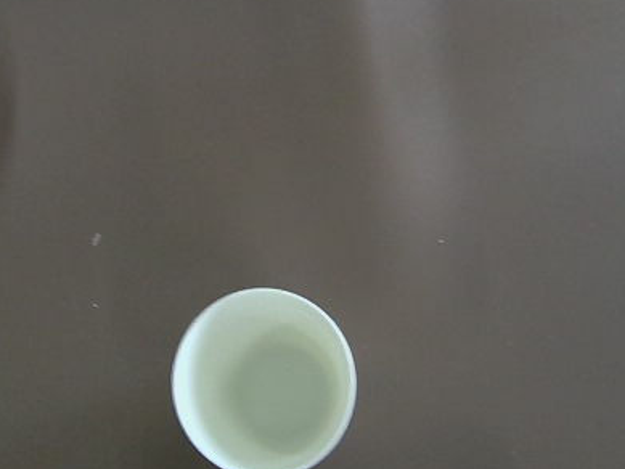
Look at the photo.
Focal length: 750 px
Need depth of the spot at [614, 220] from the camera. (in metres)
roughly 0.407 metres
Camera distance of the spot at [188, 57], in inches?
roughly 17.6 inches
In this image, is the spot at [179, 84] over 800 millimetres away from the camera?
no
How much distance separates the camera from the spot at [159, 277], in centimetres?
roughly 41.1 centimetres
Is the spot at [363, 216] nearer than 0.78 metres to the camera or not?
yes
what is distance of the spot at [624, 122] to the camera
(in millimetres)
roughly 422 millimetres
